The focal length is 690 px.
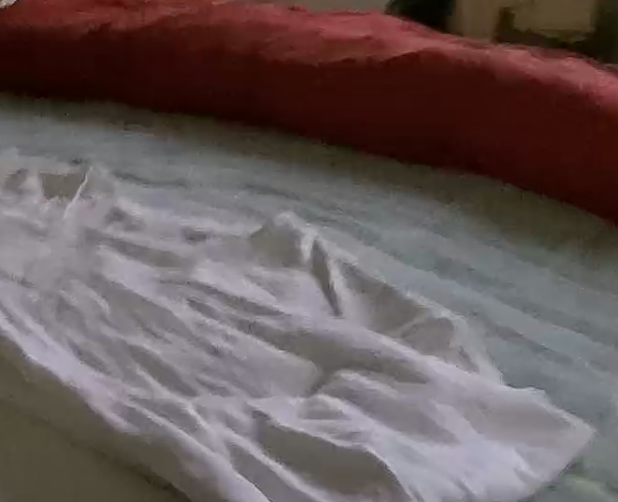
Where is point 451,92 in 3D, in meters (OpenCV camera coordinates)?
(0.114, -0.136, 0.565)

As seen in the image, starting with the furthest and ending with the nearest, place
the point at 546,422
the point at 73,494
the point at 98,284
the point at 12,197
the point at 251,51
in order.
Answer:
the point at 251,51
the point at 12,197
the point at 98,284
the point at 546,422
the point at 73,494

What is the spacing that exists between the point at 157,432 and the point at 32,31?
32.00 inches

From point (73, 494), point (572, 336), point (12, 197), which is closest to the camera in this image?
point (73, 494)

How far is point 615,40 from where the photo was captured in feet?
5.075

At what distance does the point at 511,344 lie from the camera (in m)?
0.304

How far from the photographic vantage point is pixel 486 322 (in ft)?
1.055

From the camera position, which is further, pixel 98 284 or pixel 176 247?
pixel 176 247

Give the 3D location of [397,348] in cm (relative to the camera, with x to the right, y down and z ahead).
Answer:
(3.2, 3.5, 25.2)

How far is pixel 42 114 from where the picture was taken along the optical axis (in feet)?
2.239

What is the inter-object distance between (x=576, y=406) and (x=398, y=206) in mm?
228

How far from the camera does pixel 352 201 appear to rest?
1.519 feet

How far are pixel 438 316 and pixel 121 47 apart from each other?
58.4cm

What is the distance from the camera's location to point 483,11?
164.1 cm

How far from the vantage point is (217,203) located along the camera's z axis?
434mm

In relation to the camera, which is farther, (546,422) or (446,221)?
(446,221)

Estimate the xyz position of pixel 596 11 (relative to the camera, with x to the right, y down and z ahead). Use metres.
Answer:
(0.659, -0.610, 1.521)

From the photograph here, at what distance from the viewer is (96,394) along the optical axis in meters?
0.195

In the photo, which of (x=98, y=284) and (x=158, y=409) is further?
(x=98, y=284)

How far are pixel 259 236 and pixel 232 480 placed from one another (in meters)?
0.193

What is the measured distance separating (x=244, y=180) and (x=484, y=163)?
0.201 m

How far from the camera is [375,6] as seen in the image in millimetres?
2397

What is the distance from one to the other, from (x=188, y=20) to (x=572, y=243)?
0.489 metres
